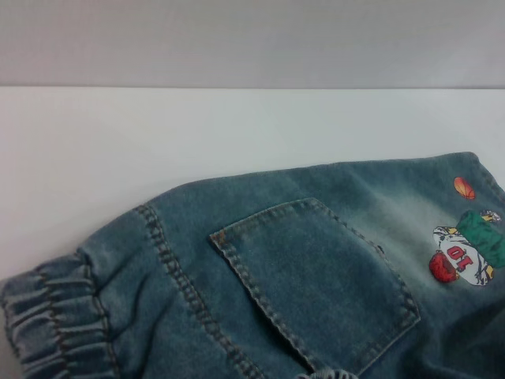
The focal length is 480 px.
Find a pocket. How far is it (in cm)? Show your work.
Position in the image: (325, 284)
Edge pixels: (263, 211), (382, 352)
Size in the image = sqrt((382 - 263)^2 + (352 - 211)^2) = 185 px
Physical size: about 12.0 cm
Distance = focal length * physical size / size in the image = 480 * 12.0 / 185 = 31.1 cm
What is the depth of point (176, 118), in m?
0.37
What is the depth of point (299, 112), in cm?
45.4
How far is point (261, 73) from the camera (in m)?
0.43
